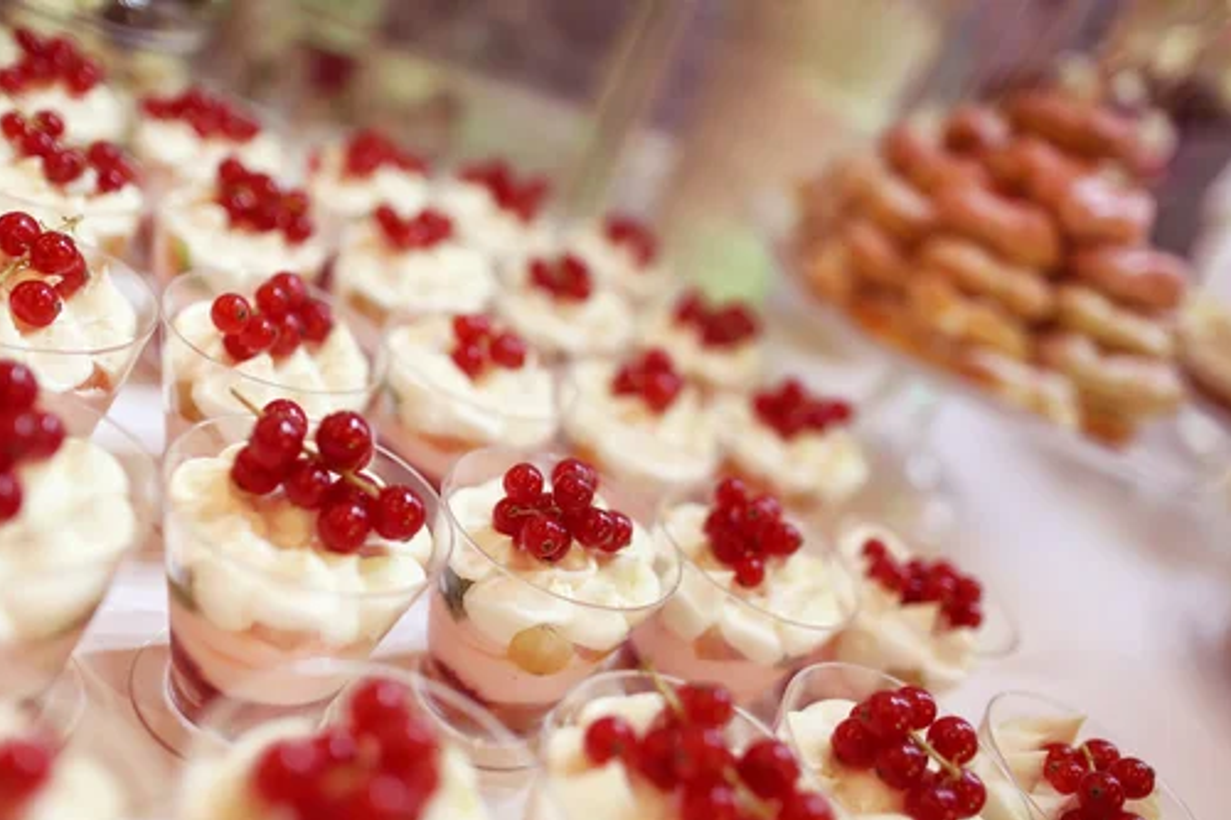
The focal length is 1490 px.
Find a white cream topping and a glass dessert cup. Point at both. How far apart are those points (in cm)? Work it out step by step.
White cream topping: pixel (281, 562), depth ≈ 31.2 cm
Glass dessert cup: pixel (257, 609), depth ≈ 30.2 cm
Offset in the image plane ≈ 1.0 cm
Depth offset = 31.2 - 30.2 = 1.0 cm
Straight-line distance = √(offset in the image plane² + depth offset²) = √(1.0² + 1.0²) = 1.4 cm
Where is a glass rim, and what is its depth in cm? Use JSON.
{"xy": [87, 249], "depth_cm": 38.1}
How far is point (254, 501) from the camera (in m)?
0.32
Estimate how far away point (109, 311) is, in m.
0.37
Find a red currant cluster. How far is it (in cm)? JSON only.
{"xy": [717, 779], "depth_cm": 28.9}
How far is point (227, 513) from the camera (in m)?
0.32
